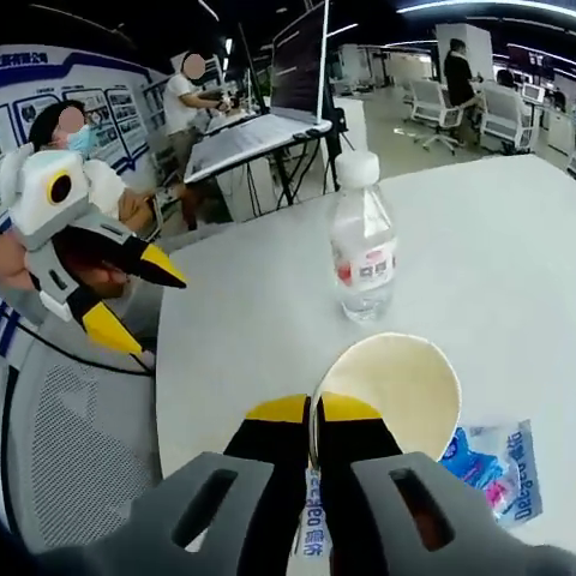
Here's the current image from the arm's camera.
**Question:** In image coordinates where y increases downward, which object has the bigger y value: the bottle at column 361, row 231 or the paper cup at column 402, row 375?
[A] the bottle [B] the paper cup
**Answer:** B

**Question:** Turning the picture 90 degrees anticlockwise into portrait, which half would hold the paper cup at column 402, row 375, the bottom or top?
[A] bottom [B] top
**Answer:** B

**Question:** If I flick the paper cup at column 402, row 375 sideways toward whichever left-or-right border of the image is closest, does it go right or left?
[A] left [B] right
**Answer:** B

